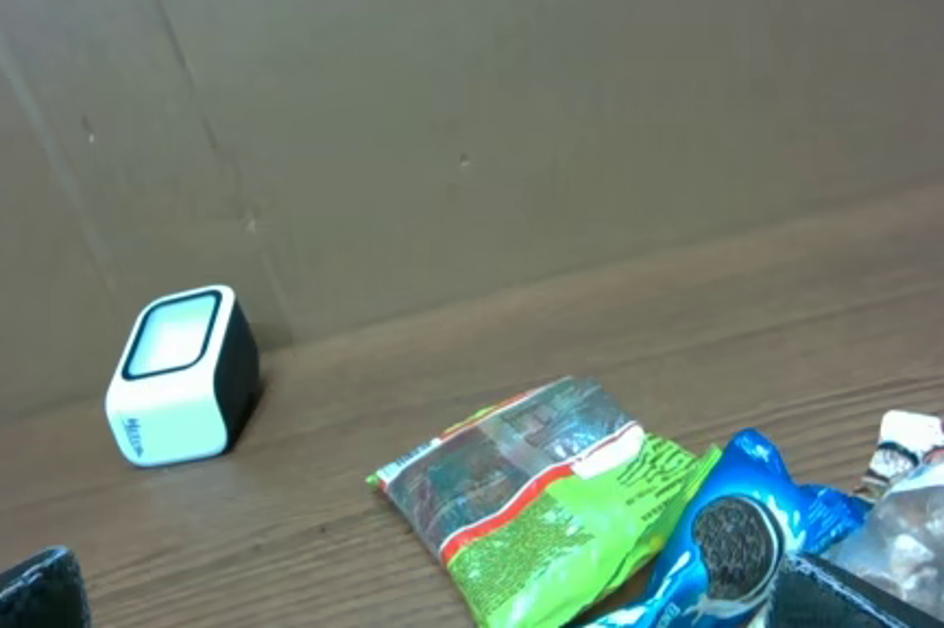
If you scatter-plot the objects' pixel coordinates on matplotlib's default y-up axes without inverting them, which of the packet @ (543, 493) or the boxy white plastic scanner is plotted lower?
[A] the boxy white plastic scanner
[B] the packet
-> [A]
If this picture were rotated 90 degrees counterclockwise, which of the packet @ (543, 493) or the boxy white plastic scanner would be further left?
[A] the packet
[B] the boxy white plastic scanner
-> [B]
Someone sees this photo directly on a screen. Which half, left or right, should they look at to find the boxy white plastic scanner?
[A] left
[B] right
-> [A]
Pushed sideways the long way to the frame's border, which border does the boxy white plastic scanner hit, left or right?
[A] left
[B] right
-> [B]
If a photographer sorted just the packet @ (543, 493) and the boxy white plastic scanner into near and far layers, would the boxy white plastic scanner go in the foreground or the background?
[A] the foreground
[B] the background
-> [B]
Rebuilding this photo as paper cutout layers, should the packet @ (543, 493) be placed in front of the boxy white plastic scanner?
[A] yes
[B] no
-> [A]
